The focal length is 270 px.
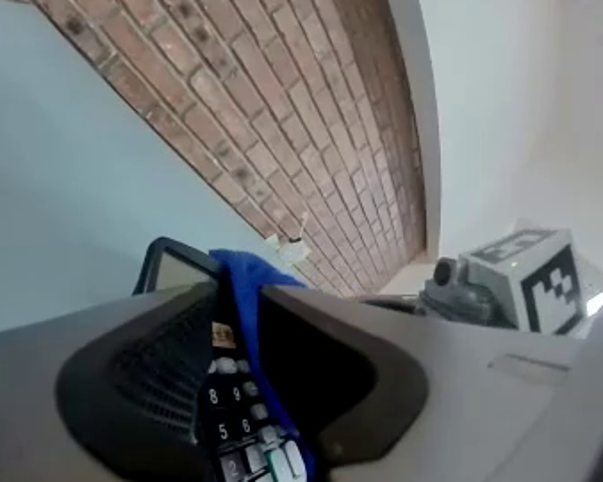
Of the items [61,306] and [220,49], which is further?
[220,49]

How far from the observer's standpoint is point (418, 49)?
0.605m

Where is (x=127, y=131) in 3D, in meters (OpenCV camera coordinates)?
(-0.262, -0.156, 0.327)

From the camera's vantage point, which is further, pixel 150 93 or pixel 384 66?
pixel 384 66

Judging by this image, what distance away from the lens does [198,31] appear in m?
0.382

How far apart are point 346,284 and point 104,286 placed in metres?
1.435

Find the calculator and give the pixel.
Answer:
(232, 425)

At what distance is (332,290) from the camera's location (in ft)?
4.777

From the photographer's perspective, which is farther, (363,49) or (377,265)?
(377,265)

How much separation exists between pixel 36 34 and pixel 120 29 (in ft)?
0.578

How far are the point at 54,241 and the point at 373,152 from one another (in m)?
0.957

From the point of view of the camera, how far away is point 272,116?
0.609m

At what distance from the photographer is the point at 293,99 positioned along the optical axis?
610mm

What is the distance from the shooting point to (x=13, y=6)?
127 millimetres

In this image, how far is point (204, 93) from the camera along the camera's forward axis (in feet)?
1.561

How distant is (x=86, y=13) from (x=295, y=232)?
85.9cm

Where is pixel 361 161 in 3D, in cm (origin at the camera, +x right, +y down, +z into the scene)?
(21.4, -26.6, 92.1)

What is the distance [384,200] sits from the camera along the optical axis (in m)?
1.177
